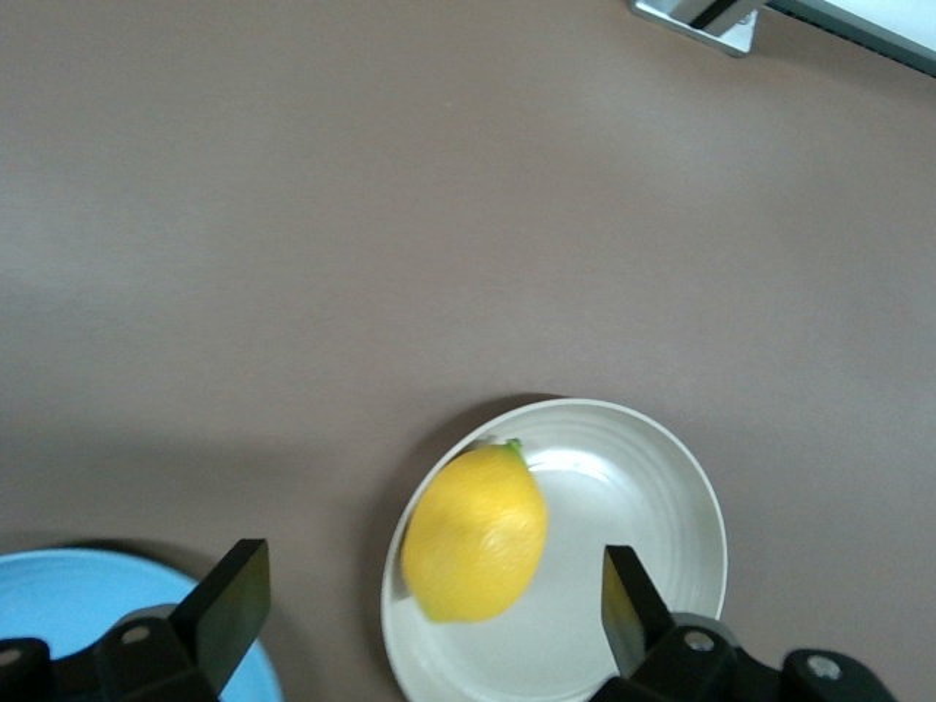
1. Not the length, the width: how wide is the lemon (cm)?
About 7.3 cm.
2. Estimate the distance from the camera to the lemon. (in cm)
24.6 cm.
